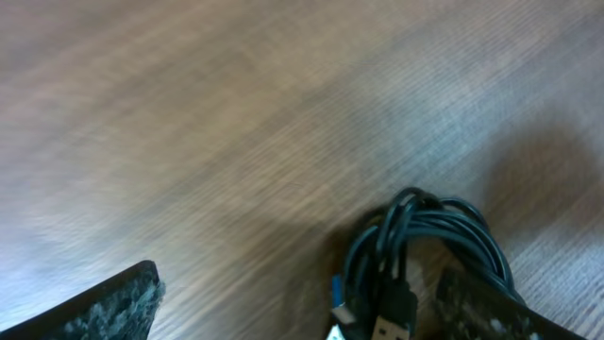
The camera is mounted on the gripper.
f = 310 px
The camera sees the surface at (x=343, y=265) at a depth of 0.150 m.
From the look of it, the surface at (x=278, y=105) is 0.168 m from the camera.
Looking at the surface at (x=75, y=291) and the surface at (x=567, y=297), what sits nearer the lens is the surface at (x=75, y=291).
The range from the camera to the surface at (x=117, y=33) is 0.166 m.
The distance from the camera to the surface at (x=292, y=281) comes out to 0.149 m.
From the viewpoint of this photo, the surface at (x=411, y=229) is 0.146 m away.
